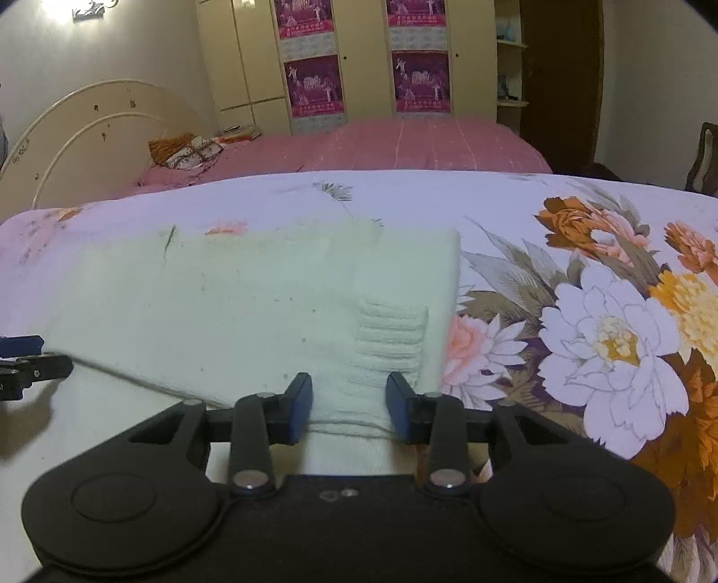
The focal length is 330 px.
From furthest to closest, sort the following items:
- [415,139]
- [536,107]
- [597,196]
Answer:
[536,107]
[415,139]
[597,196]

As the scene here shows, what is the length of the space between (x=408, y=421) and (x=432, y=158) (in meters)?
1.181

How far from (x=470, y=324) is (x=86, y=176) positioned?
1.613 m

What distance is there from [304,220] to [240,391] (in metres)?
0.183

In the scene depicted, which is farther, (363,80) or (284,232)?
(363,80)

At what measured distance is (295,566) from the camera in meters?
0.036

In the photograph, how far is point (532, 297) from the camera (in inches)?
7.58

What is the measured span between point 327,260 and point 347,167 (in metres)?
0.972

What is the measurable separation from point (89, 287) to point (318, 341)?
0.252 m

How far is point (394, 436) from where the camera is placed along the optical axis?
5.30 inches

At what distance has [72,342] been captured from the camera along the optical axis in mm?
194

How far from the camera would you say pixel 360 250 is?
23.1 centimetres

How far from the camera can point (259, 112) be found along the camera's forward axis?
2.093 metres

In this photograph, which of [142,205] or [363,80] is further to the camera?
[363,80]

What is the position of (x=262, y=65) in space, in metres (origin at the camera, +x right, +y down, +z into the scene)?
(-0.640, -1.702, 1.847)

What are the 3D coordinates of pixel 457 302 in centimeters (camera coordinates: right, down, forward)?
(6.4, -0.2, 19.8)

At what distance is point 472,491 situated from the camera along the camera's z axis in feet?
0.173

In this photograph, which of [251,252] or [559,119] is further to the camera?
[559,119]

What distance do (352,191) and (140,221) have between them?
0.877ft

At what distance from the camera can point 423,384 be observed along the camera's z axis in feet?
0.477

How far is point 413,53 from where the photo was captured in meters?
1.730

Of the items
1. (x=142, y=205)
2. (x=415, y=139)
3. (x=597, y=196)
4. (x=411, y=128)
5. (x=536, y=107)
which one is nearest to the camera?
(x=597, y=196)

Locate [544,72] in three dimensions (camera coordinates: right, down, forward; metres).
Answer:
(1.612, -1.975, 1.955)
